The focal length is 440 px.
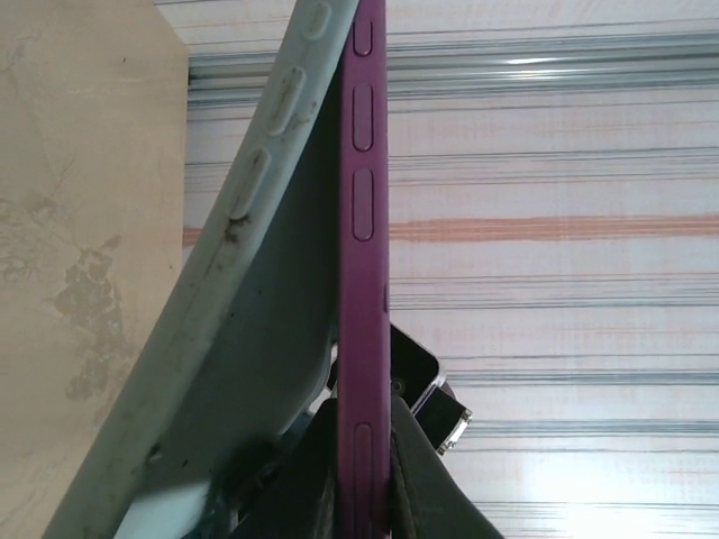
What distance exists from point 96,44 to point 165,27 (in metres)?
0.17

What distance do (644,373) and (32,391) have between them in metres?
0.75

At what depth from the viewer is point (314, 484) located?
6.3cm

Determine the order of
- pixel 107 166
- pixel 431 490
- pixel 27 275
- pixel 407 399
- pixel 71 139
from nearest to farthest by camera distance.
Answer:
pixel 431 490 → pixel 407 399 → pixel 27 275 → pixel 71 139 → pixel 107 166

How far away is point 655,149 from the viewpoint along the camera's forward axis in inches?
26.36

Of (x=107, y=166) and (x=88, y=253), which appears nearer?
(x=88, y=253)

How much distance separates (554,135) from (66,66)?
0.64m

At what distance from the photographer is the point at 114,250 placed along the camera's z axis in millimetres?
469

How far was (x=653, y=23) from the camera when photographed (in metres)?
0.60

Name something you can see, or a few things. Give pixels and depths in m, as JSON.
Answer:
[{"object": "purple phone", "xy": [361, 225], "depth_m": 0.073}]

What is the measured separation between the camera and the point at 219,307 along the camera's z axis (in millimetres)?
68

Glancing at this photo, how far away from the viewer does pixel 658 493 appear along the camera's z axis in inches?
24.69

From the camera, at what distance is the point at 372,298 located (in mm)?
71

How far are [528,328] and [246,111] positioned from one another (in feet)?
1.84

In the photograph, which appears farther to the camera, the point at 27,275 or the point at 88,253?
the point at 88,253

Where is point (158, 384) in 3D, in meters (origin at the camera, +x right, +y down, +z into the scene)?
(-0.029, 0.018, 0.065)

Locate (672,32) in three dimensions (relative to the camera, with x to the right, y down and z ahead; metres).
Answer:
(0.454, -0.336, 0.621)

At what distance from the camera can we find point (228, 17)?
58.4cm
